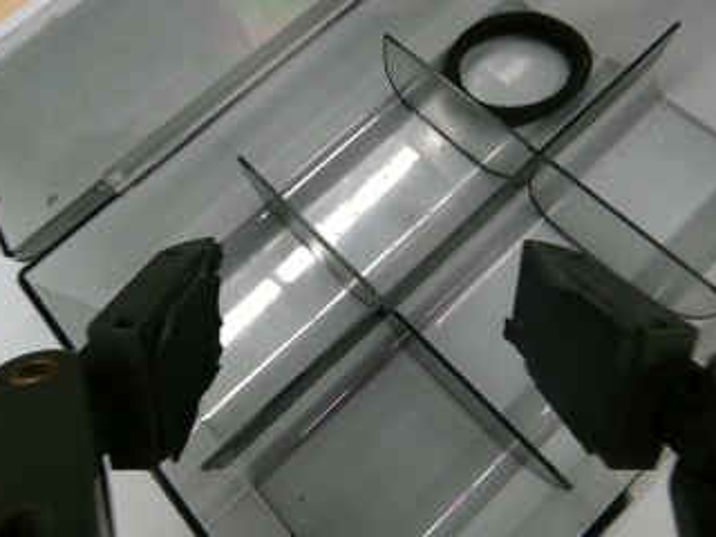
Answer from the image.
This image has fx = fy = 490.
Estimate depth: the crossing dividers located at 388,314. approx. 128 millimetres
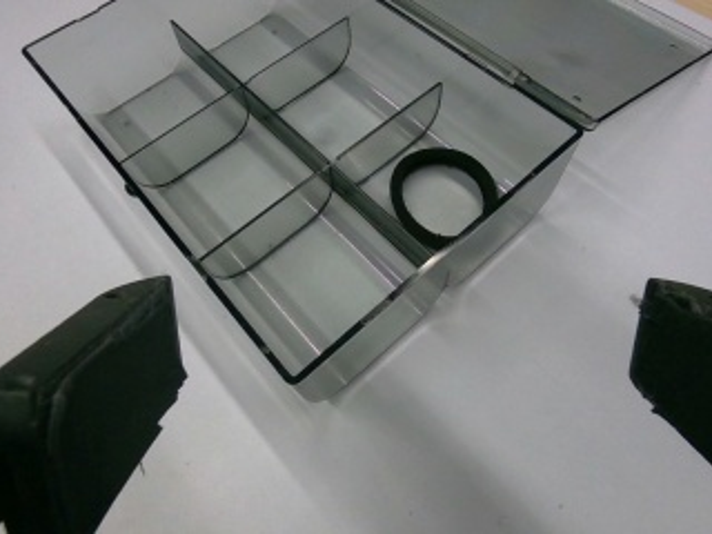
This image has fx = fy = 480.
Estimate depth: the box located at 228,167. approx. 216 millimetres
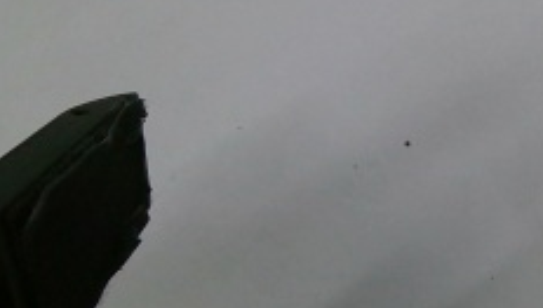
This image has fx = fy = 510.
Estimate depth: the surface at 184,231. approx. 159 millimetres
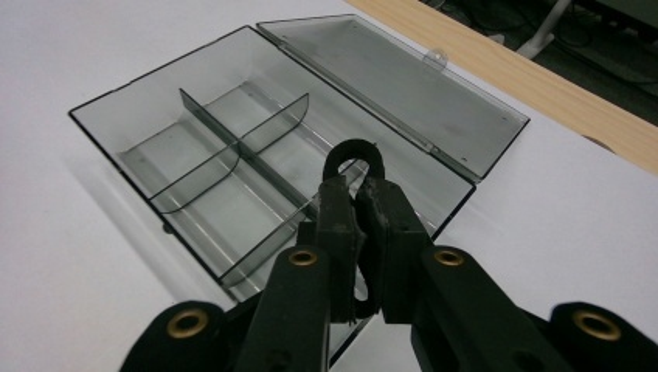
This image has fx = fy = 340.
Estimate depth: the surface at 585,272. approx. 203 millimetres
